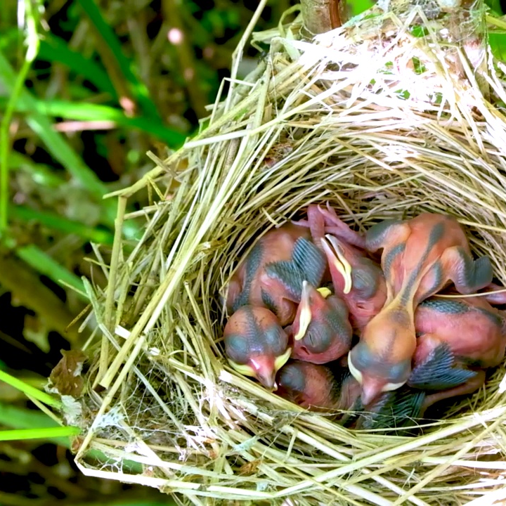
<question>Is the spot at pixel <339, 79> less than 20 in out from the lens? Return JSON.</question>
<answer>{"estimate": true}</answer>
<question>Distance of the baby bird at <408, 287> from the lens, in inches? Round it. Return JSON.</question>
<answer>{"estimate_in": 10}</answer>
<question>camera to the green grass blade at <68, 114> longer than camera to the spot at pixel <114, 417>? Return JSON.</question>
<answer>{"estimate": true}</answer>
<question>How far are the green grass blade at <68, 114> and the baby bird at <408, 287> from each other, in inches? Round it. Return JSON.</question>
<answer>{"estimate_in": 5}</answer>
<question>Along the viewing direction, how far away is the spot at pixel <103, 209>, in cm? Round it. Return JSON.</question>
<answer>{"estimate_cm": 32}</answer>
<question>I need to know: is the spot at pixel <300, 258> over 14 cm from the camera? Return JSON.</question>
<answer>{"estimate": true}</answer>
